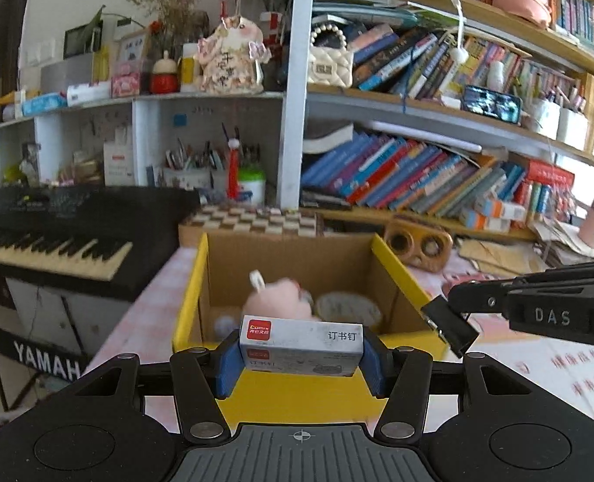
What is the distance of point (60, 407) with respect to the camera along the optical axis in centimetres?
5.6

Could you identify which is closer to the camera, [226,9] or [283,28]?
[283,28]

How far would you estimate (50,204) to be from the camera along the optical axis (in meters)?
0.68

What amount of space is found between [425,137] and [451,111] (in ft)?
0.32

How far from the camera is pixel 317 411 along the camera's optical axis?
27.6cm

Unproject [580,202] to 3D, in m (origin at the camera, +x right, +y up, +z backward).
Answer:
(0.888, 0.136, -0.729)

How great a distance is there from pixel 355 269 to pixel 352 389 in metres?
0.21

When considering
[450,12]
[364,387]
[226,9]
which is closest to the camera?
[364,387]

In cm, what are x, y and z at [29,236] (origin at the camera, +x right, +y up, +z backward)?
(-63.4, 2.0, -57.8)

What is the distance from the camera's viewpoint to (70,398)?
60 millimetres

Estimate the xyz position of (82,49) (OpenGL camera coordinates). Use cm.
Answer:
(-73.6, 67.0, -79.3)

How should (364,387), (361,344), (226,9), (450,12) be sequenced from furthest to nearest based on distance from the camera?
(226,9)
(450,12)
(364,387)
(361,344)

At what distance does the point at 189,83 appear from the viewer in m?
0.68

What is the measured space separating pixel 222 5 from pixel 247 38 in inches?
10.40

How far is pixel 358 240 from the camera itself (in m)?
0.44

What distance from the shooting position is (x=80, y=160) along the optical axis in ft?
2.84

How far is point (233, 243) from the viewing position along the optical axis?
423 millimetres

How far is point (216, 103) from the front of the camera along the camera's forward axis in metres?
0.93

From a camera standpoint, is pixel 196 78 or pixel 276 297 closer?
pixel 276 297

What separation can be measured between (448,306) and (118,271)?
0.51 m

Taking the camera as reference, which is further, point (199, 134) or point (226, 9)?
point (199, 134)

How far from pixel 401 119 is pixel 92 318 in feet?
3.96

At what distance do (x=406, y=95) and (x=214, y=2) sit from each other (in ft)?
1.95
